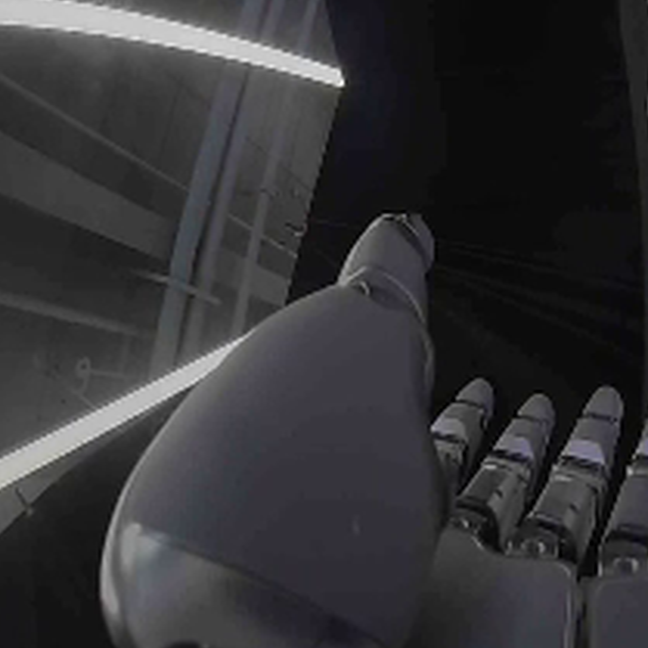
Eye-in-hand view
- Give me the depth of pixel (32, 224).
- 1.92 metres
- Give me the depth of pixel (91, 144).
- 2.12 metres
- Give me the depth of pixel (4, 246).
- 1.82 metres
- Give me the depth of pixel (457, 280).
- 1.26 metres
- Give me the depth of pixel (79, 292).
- 2.22 metres
